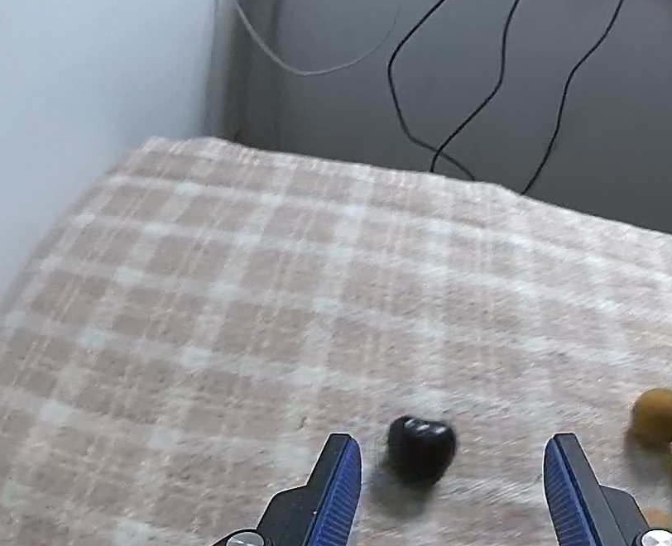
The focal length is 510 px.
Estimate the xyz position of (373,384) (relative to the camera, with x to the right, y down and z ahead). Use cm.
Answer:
(1.4, 4.4, 20.1)

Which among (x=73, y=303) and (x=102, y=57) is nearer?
(x=73, y=303)

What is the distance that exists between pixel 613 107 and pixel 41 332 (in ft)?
1.941

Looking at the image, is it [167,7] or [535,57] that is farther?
[535,57]

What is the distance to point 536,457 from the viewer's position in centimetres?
17.7

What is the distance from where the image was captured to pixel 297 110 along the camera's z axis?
1.940 ft

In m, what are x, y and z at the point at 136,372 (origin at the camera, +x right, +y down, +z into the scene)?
(-0.083, 0.038, 0.195)

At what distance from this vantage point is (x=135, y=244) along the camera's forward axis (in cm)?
25.2

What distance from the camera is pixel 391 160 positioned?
1.962 ft

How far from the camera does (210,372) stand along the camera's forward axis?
0.650ft

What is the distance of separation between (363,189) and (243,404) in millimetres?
159

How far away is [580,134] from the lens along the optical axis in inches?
21.46

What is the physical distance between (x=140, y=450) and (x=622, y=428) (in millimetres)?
197

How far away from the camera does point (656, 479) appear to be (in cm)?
16.7

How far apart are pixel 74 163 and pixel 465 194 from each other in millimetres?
251

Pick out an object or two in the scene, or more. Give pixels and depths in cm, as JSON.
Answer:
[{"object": "glossy dark cherry", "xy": [422, 447], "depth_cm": 16.3}]

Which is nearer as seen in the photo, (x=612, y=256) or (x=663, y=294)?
(x=663, y=294)

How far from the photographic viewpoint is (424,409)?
193 millimetres
